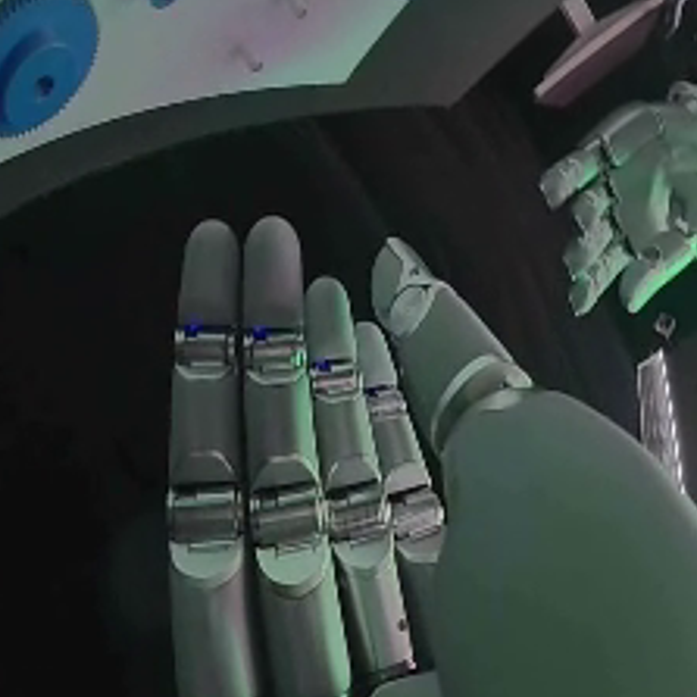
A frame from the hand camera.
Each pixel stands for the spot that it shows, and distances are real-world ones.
What is the distance between point x=436, y=23 and point x=651, y=4, measured point to point?

approximately 131.8 centimetres

I'd like the distance from the camera to point x=436, y=23.

approximately 41.8 centimetres

Give me the range from the camera to point x=404, y=92.

approximately 55.0 centimetres

how far is it point x=679, y=361 to point x=307, y=26

approximately 285.7 centimetres

